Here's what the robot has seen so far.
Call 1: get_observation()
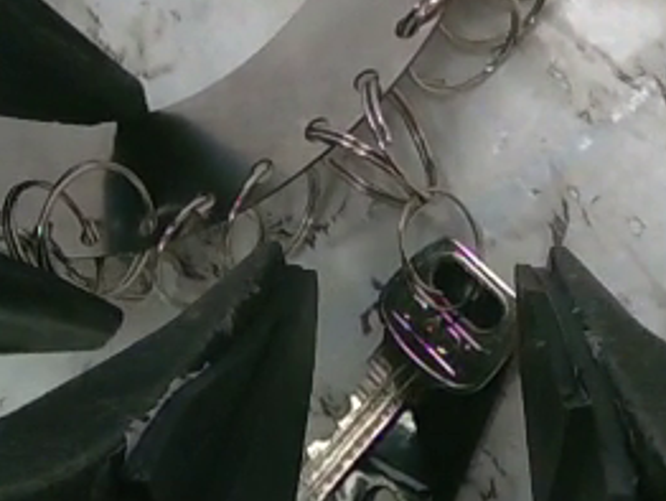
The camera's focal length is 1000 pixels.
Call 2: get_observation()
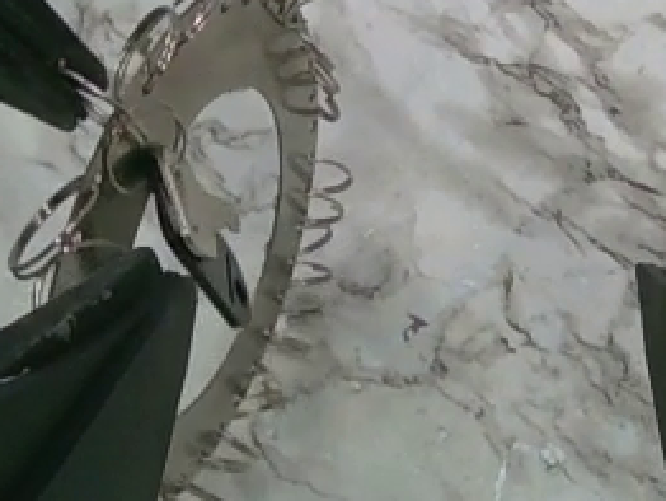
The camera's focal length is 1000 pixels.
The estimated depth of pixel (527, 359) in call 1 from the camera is 6.1 inches.
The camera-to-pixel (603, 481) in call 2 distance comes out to 11.8 inches.
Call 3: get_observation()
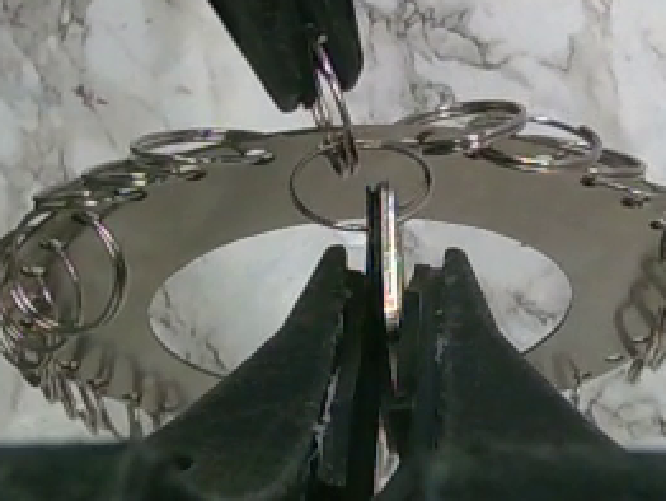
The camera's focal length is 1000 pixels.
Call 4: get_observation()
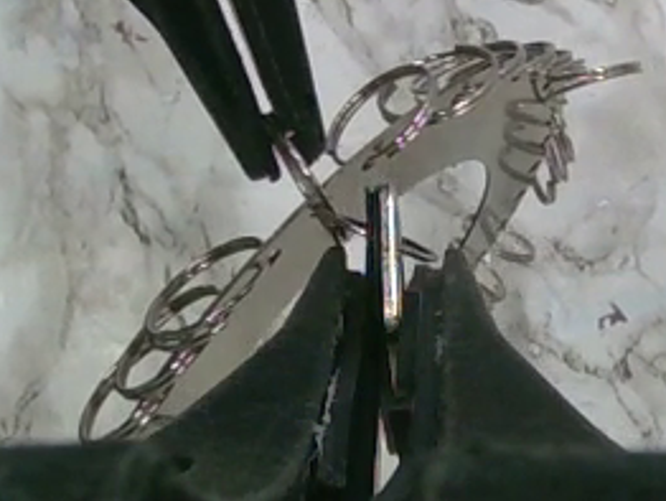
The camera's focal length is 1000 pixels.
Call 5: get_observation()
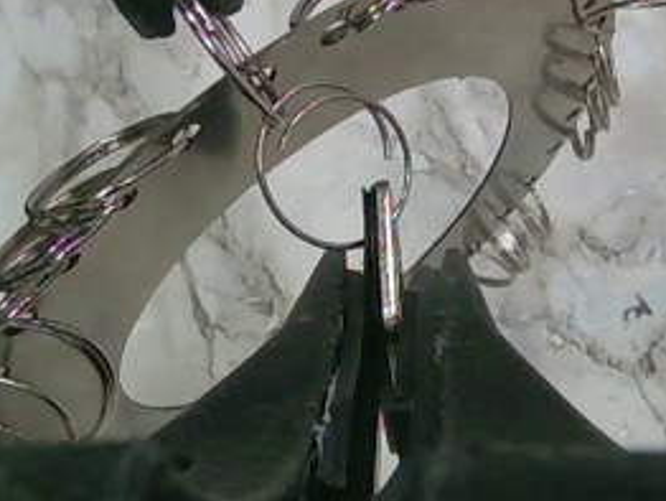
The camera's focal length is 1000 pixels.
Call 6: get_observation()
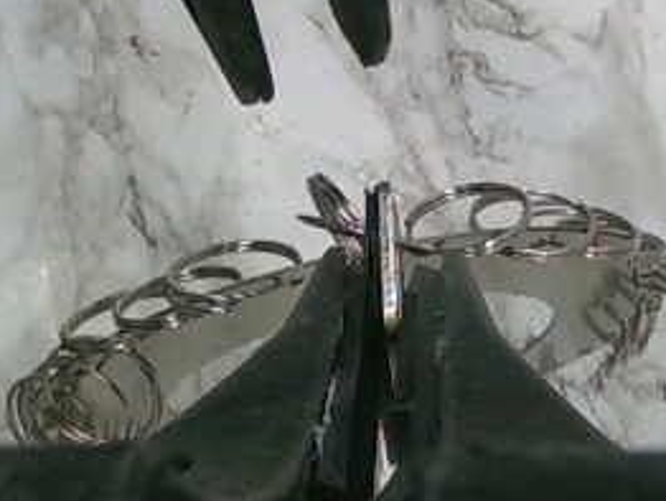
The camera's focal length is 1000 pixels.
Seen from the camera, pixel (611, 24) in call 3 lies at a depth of 14.8 inches.
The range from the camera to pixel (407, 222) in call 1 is 7.0 inches.
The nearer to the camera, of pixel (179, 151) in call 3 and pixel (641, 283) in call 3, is pixel (179, 151) in call 3.
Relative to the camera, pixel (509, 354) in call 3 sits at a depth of 3.9 inches.
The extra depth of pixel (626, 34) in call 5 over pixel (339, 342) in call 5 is 8.9 inches.
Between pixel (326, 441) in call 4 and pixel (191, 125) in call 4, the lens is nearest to pixel (326, 441) in call 4.
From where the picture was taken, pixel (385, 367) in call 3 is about 4.8 inches away.
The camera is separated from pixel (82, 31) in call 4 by 14.6 inches.
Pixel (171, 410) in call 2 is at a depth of 5.8 inches.
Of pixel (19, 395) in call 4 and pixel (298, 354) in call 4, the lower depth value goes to pixel (298, 354) in call 4.
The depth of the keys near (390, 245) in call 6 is 5.1 inches.
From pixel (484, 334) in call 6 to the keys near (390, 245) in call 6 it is 1.0 inches.
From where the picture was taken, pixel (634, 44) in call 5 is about 13.0 inches away.
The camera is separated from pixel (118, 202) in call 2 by 7.8 inches.
